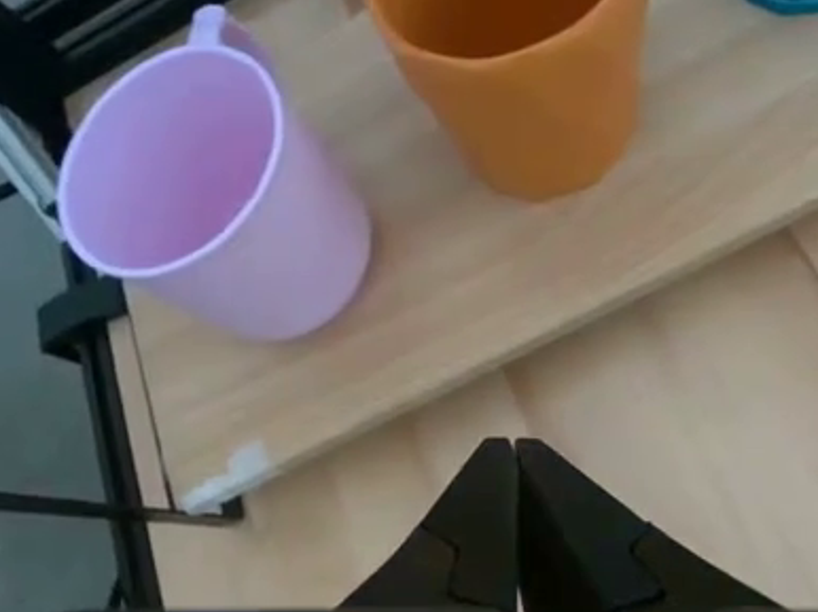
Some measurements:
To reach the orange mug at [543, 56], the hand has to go right.
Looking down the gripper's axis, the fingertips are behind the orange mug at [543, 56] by 10.9 cm.
